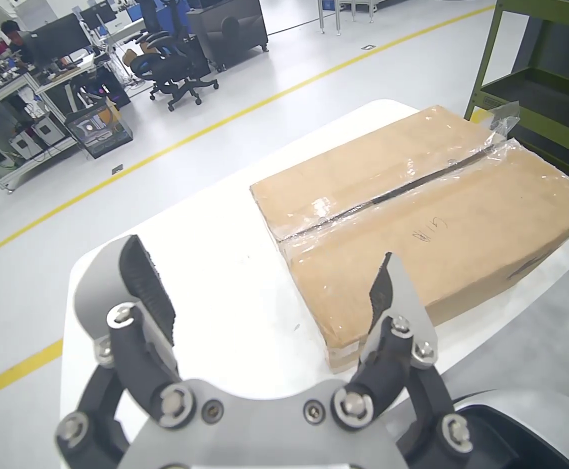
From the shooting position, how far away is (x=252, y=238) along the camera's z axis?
496 mm

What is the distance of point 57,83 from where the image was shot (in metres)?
2.03

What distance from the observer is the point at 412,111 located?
0.65 metres

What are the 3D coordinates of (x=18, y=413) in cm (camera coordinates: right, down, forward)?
(-126.8, 85.6, 89.5)

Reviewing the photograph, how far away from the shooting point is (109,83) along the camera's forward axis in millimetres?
3109

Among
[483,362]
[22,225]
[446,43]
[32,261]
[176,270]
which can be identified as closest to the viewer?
[176,270]

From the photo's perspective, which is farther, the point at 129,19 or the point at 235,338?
the point at 129,19

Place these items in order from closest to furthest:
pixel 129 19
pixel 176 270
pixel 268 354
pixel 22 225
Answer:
1. pixel 268 354
2. pixel 176 270
3. pixel 22 225
4. pixel 129 19

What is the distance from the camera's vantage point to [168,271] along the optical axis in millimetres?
485

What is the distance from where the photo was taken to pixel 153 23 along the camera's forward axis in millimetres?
2749

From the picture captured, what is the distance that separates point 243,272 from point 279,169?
299 mm

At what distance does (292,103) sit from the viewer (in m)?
2.19

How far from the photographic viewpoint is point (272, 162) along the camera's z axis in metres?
0.64

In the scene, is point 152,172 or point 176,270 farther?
point 152,172

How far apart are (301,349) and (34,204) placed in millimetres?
3097

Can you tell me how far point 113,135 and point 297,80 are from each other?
2016 millimetres

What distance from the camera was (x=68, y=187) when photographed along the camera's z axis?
2149 millimetres

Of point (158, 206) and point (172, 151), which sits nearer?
point (158, 206)

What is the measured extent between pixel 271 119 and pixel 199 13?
1.99 meters

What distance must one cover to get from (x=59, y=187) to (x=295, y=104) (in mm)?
2479

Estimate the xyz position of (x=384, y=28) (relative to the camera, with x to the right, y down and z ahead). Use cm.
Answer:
(122.6, -251.8, 292.6)

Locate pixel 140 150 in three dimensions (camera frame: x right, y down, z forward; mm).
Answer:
(-1434, -849, 2280)

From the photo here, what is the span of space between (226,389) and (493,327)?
38.2 cm
